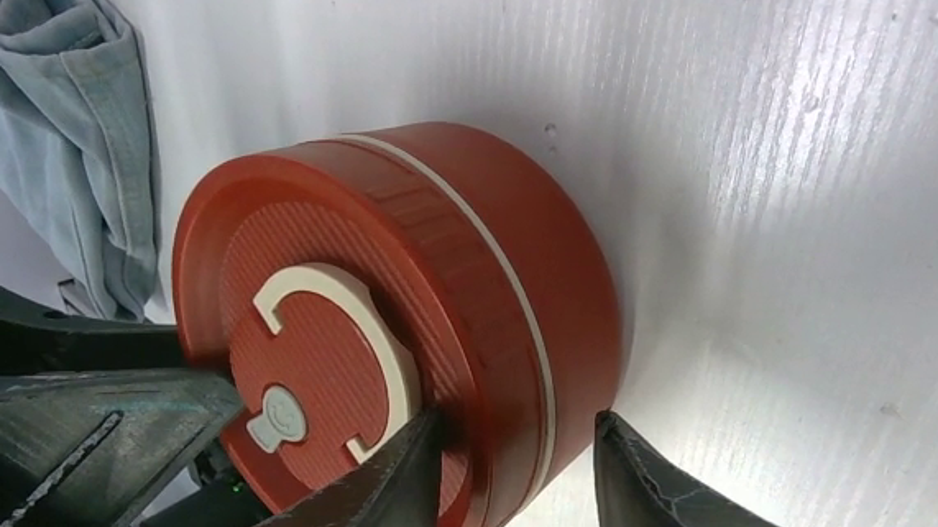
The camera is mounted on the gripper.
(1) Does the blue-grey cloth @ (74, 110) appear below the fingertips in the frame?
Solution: No
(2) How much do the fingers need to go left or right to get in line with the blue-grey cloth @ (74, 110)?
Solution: Left by 208 millimeters
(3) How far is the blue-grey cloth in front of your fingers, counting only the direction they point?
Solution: 192 millimeters
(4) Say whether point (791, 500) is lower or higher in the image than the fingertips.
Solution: Lower
